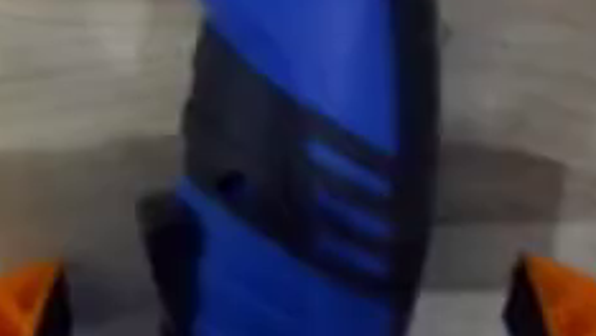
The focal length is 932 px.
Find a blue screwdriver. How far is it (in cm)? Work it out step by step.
Location: (283, 192)
Endpoints: (152, 269), (418, 290)
Apparent size = sqrt((418 - 152)**2 + (290 - 269)**2) = 267 px
Physical size ~ 5.0 cm
Depth = focal length * physical size / apparent size = 932 * 5.0 / 267 = 17.5 cm
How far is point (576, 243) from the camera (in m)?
0.21
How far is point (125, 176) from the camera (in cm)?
19.3
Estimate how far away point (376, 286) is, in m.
0.17
